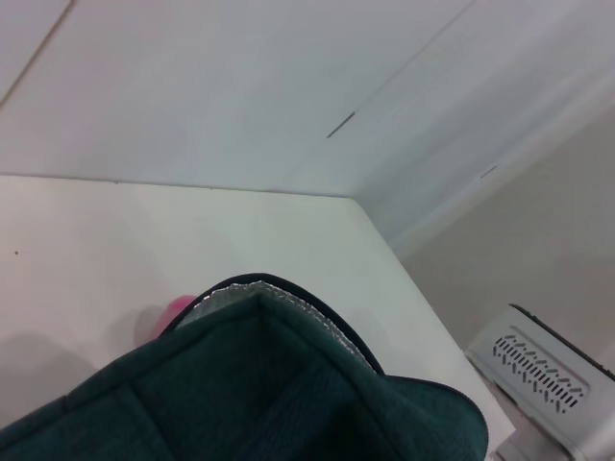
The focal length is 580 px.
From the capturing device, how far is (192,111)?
0.489m

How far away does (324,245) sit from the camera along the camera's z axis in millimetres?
768

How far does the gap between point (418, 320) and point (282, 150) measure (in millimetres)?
359

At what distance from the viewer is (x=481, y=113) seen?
0.897 meters

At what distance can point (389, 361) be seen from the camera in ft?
2.338

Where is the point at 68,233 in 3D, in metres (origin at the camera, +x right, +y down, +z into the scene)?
(-0.177, 0.001, 0.448)

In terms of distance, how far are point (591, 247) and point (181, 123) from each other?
121.8 cm

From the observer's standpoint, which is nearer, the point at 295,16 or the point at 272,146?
the point at 295,16

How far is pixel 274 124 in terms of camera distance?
1.914 ft

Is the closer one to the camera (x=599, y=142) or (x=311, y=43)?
(x=311, y=43)

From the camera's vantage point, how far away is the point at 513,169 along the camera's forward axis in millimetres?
1361

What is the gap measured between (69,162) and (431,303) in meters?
1.262

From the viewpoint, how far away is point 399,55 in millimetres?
590

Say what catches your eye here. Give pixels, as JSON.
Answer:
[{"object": "white vented box", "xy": [538, 370]}]

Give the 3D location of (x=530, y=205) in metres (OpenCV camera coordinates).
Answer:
(0.561, -0.069, 1.445)

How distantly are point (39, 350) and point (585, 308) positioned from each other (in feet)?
4.513

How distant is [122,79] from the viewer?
1.345 ft

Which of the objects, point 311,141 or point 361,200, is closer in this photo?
point 311,141
